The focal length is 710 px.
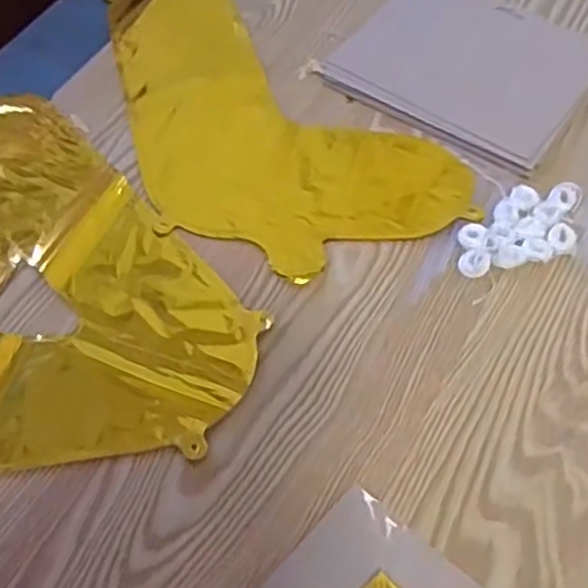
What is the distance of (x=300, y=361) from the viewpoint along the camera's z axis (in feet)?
1.610

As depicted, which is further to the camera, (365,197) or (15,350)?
(365,197)

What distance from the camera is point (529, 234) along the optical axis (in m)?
0.567

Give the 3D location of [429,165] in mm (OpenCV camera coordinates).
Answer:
(105, -101, 606)

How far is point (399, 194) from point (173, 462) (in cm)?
27.8

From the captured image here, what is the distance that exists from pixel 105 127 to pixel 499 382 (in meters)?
0.377

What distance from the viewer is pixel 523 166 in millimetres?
614

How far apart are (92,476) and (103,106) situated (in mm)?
341

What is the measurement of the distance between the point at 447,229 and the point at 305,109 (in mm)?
168

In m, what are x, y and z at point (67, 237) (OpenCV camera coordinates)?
(-0.173, -0.043, 0.526)

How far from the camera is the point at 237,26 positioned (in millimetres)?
696

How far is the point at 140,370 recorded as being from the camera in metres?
0.469

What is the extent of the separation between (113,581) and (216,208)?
0.295m

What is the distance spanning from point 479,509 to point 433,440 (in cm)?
5.0

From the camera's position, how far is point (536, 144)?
0.633 metres

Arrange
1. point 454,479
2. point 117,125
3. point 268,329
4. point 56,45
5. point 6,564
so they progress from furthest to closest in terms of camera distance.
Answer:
point 56,45 → point 117,125 → point 268,329 → point 454,479 → point 6,564

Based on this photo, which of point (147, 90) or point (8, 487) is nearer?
point (8, 487)

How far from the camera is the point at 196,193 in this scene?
570 mm

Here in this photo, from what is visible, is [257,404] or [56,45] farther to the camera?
[56,45]

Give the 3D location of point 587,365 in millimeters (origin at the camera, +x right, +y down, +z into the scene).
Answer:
(195, 51, 513)

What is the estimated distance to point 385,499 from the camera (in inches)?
17.31

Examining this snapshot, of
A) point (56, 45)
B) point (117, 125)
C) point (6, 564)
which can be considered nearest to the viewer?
point (6, 564)

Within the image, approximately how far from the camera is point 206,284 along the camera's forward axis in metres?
0.519
